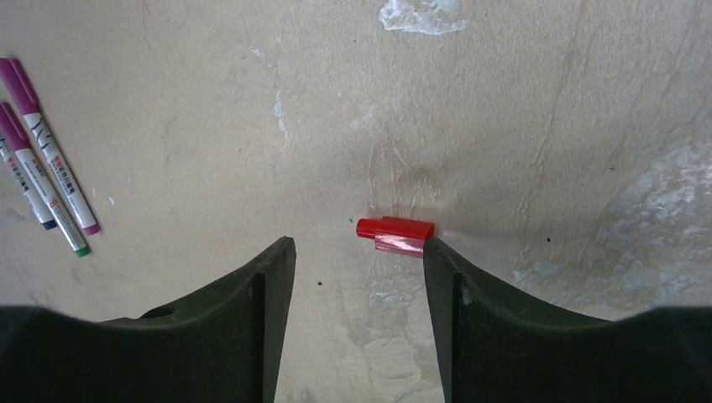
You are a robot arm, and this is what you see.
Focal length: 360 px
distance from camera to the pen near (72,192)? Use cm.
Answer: It's 28.5 centimetres away.
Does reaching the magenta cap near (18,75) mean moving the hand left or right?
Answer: Should be left.
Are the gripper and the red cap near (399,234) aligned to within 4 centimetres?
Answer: yes
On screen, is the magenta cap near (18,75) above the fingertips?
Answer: Yes.
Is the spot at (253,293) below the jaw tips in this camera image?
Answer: Yes.
